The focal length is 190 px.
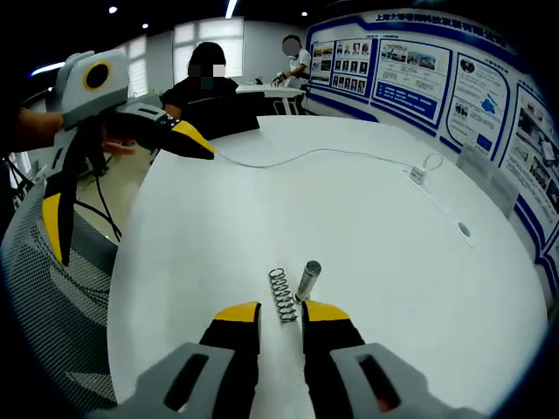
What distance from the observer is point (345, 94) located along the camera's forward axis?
2608mm

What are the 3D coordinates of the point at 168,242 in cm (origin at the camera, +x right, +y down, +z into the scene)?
(-14.2, 3.2, 19.5)

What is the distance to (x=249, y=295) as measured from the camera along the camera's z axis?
161mm

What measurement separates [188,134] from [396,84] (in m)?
2.696

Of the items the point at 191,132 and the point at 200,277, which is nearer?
the point at 191,132

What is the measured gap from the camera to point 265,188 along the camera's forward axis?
11.14 inches

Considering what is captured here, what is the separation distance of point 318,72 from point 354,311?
440.5 cm

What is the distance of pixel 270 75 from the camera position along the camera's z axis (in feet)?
11.166

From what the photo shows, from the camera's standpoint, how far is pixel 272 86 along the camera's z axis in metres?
2.063

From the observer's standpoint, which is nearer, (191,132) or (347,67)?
(191,132)

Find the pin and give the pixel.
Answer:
(307,280)

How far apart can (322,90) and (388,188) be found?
395.3 cm

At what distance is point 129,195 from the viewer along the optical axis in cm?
146.2

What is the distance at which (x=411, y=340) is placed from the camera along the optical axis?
0.393ft

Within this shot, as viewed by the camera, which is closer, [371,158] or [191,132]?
[191,132]

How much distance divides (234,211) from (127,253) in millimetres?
164

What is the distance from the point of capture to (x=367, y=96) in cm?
217.2

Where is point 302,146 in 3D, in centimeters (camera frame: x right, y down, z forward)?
(4.8, -16.9, 42.0)
